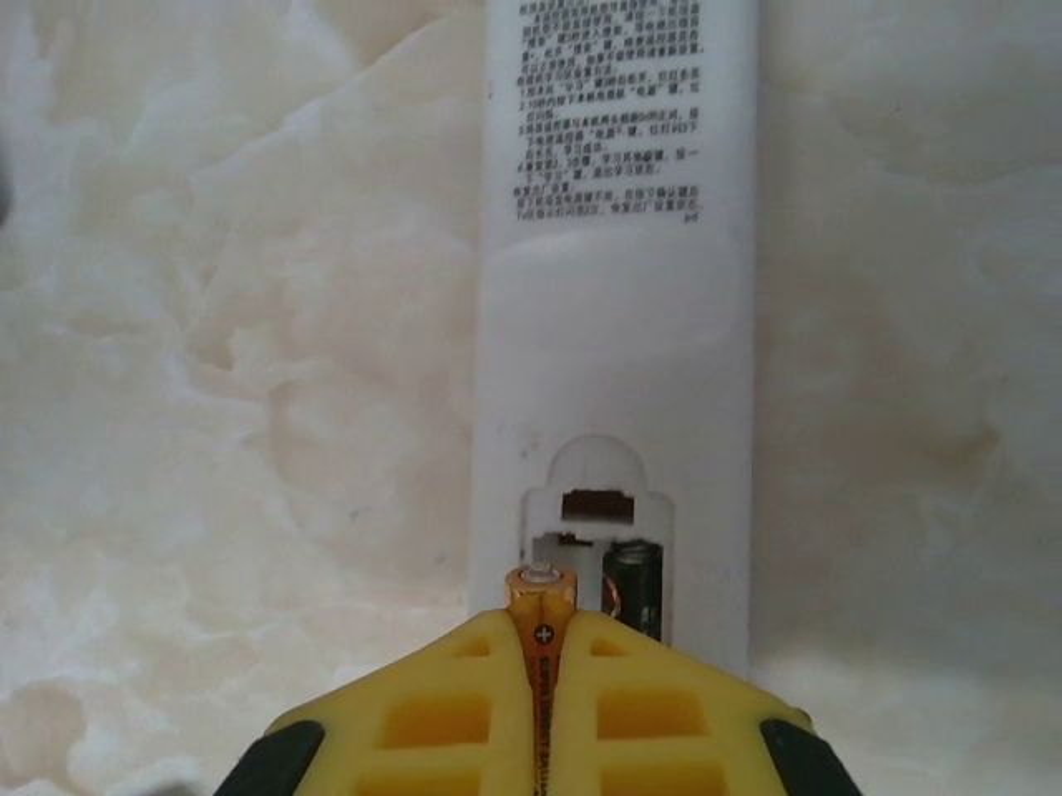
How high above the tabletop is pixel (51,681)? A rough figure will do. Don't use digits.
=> zero inches
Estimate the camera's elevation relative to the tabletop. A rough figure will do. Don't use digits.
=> five inches
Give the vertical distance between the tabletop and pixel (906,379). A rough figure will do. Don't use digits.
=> zero inches
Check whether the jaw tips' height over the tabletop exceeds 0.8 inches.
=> yes
